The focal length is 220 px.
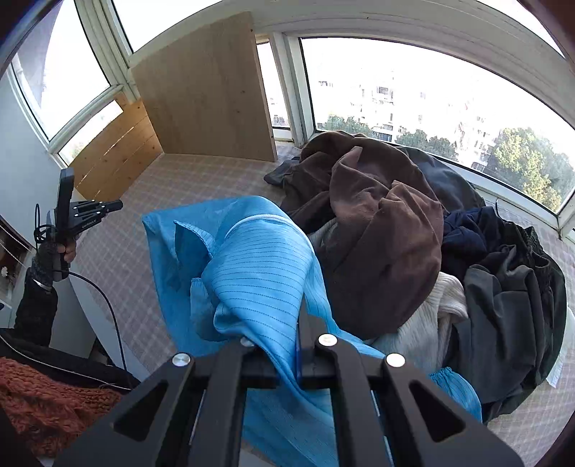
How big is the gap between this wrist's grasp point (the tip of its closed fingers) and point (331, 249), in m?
0.15

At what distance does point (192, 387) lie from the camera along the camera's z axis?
56mm

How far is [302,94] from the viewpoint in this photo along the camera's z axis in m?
0.48

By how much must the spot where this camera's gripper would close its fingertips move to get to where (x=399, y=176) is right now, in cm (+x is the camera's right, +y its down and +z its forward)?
(22.2, -16.2, 26.6)

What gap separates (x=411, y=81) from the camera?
12.91 inches

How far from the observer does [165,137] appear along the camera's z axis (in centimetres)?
66.0

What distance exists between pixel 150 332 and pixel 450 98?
0.82 m

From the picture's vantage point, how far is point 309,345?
0.07 metres

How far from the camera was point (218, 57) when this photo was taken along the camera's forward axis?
0.35 meters

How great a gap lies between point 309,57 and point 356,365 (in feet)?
1.87

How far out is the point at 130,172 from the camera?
2.361 feet

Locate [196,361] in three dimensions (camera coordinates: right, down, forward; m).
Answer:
(-0.034, 0.045, 0.067)

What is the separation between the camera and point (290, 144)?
59.8 centimetres

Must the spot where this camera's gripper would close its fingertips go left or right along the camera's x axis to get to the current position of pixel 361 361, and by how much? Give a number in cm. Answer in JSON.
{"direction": "right", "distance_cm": 2.3}

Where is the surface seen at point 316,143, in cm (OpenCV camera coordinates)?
(5.7, -20.4, 44.0)

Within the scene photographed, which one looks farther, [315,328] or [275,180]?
[275,180]

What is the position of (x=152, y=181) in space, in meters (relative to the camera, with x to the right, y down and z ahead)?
(-0.495, -0.210, 0.672)

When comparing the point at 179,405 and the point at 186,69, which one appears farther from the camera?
the point at 186,69

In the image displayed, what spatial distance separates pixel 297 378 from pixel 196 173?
2.229 feet

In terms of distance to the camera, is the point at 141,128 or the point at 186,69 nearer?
the point at 186,69

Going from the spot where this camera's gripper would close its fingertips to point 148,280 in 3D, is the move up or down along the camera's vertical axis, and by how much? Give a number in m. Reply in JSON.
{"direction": "down", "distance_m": 0.062}

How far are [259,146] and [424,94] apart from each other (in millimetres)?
429

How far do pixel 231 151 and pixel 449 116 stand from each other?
589 mm

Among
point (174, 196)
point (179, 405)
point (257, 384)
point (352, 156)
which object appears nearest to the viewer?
point (179, 405)

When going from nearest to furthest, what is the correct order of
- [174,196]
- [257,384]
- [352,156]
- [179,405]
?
[179,405], [257,384], [352,156], [174,196]

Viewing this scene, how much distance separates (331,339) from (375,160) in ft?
1.36

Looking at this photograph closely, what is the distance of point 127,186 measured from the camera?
72.5 centimetres
